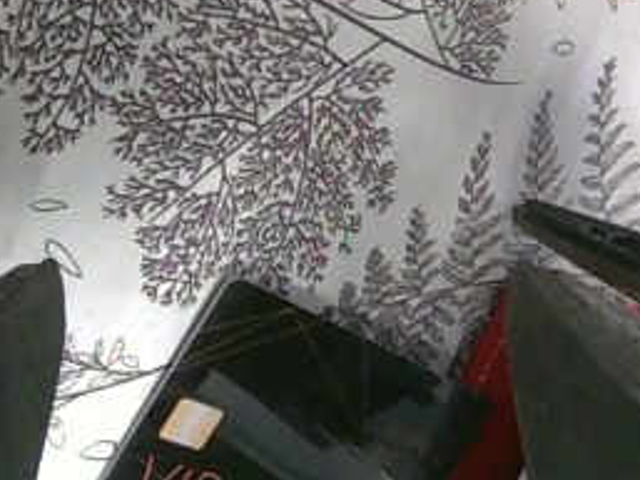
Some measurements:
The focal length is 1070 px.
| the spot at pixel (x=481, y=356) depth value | 9.5 in |
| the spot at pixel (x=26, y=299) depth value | 5.0 in |
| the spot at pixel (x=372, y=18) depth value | 7.2 in |
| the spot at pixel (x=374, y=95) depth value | 7.5 in |
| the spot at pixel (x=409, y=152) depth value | 8.0 in |
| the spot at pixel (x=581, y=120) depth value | 9.1 in |
